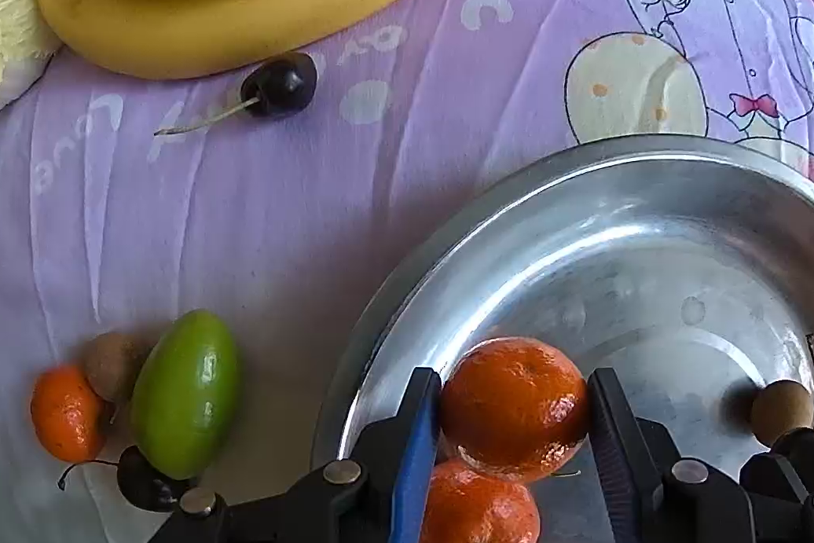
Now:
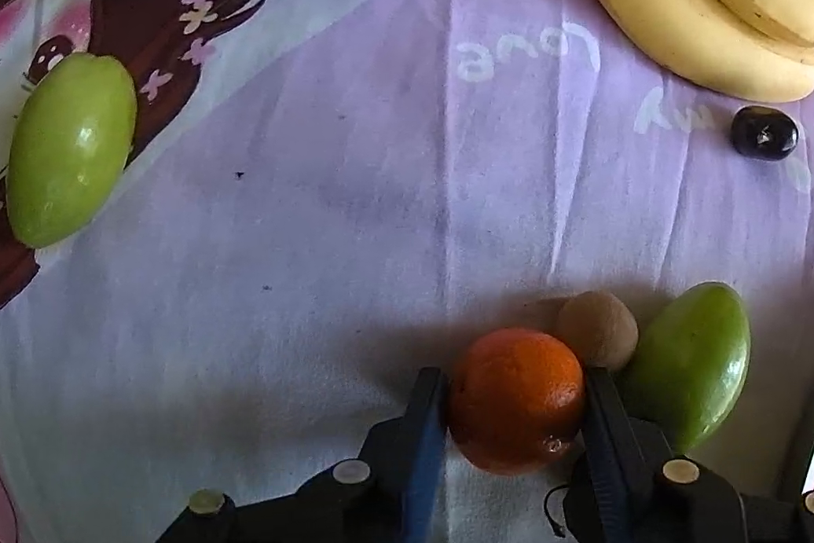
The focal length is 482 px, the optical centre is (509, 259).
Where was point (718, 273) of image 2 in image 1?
[233, 271]
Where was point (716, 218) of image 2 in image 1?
[227, 212]
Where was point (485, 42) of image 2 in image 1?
[48, 156]
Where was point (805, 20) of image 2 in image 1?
out of view
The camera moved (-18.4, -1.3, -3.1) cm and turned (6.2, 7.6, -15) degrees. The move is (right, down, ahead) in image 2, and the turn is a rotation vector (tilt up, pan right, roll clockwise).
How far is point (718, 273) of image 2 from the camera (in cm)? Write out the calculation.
In image 1: (233, 271)
Lens distortion: too large to triangulate
Depth ≈ 16.0 cm
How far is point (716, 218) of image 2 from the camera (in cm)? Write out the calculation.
In image 1: (227, 212)
Lens distortion: too large to triangulate
Depth ≈ 16.4 cm
